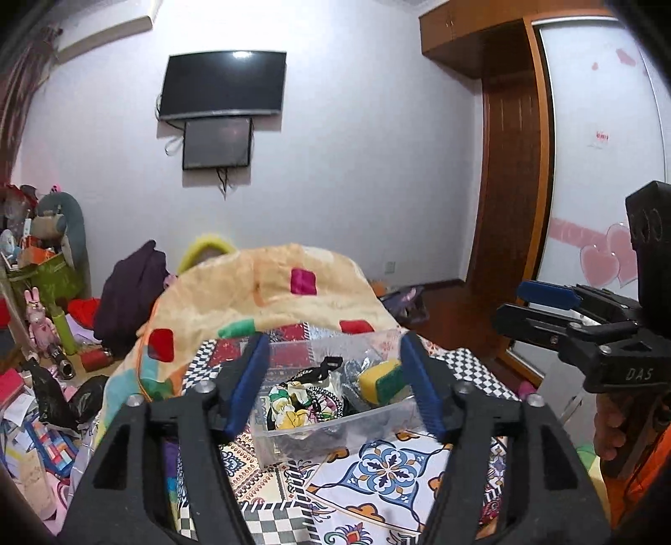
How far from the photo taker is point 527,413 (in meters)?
0.058

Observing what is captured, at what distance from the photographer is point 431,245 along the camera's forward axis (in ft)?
6.856

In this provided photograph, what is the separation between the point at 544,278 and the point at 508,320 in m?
1.297

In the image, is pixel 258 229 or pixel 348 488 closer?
pixel 348 488

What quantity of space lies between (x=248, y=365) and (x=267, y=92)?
156.1 cm

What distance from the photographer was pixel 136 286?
643mm

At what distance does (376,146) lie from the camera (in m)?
1.618

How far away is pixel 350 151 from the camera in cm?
156.9

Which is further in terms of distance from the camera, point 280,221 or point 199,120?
point 280,221

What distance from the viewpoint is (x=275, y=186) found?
4.844 feet

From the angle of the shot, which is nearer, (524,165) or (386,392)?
(386,392)

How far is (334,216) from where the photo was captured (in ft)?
5.536

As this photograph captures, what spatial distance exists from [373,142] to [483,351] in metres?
1.568

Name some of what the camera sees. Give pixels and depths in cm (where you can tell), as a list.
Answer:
- wooden wardrobe (516, 167): 157.3 cm
- folded orange blanket (268, 293): 74.5 cm
- clear plastic bin (268, 436)

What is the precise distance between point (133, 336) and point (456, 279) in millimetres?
2517

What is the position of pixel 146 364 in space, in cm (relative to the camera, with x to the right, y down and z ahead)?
(-46.2, 22.9, 47.4)

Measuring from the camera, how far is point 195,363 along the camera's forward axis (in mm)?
418

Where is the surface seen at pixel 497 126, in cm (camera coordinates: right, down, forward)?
(140.0, -125.6, 165.7)
